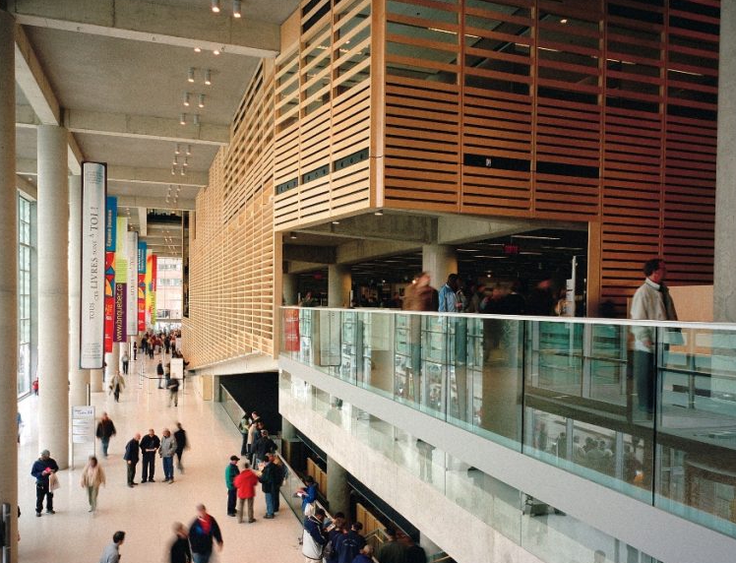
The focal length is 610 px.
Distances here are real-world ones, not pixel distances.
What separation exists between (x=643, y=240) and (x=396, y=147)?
4534mm

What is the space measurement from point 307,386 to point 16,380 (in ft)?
16.8

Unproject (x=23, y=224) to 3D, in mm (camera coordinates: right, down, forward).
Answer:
(-13705, -2219, 24274)

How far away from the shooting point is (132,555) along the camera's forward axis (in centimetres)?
913

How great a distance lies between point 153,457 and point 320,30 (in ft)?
30.2

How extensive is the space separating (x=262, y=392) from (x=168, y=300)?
54.3 metres

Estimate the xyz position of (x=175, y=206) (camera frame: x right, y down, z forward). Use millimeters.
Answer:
(-10510, -4070, 33435)

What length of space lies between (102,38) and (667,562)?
13.4 m

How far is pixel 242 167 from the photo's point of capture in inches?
667

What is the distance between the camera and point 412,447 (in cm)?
751

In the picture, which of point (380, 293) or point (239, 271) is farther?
point (380, 293)

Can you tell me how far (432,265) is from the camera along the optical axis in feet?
41.1

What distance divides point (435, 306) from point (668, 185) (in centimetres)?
497

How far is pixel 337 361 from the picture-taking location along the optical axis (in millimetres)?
9922

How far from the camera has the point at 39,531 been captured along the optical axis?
10194 millimetres

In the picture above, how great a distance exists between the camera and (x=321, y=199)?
10708 millimetres

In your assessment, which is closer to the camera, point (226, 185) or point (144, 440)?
point (144, 440)

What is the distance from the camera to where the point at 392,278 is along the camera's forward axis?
29970 mm

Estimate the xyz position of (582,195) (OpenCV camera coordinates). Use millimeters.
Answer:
(3469, -1383, 9931)

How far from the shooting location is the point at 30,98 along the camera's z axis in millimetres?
14736

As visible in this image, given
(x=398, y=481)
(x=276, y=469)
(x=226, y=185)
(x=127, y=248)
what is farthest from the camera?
(x=127, y=248)

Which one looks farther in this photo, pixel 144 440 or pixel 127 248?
pixel 127 248

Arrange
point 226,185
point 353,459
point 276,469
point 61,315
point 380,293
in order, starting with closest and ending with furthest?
point 353,459 < point 276,469 < point 61,315 < point 226,185 < point 380,293
